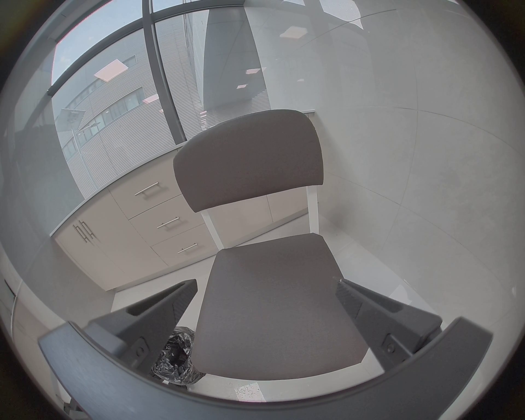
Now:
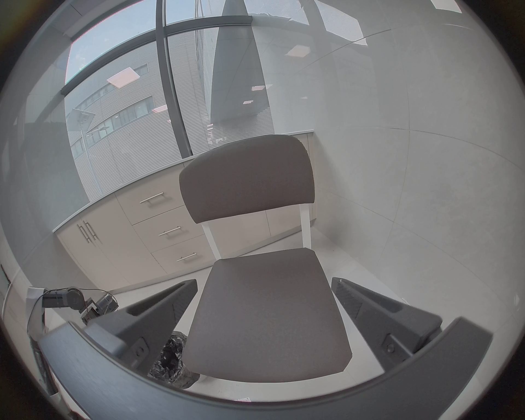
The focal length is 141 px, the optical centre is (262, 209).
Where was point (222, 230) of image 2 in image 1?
[223, 218]
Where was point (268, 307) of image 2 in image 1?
[278, 298]
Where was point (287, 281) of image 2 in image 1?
[296, 270]
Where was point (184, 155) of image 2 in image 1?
[178, 142]
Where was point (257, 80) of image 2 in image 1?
[252, 63]
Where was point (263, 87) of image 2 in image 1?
[259, 70]
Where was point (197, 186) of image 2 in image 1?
[194, 171]
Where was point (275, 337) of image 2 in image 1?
[289, 331]
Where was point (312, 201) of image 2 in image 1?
[320, 182]
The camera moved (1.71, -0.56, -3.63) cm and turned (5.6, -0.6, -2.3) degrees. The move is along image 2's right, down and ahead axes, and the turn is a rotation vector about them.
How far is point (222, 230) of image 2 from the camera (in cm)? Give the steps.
Same point in image 1: (223, 218)
Lens distortion: small
Corrected for the turn = (223, 218) rotated by (-5.6, 0.6, 2.3) degrees = (224, 230)
Shift in x = 224 - 222 = 2 px, too small to triangulate
Depth by eye ≈ 88.7 cm
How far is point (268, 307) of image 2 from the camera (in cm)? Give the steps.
Same point in image 1: (278, 298)
Lens distortion: too large to triangulate
Depth by eye ≈ 30.6 cm
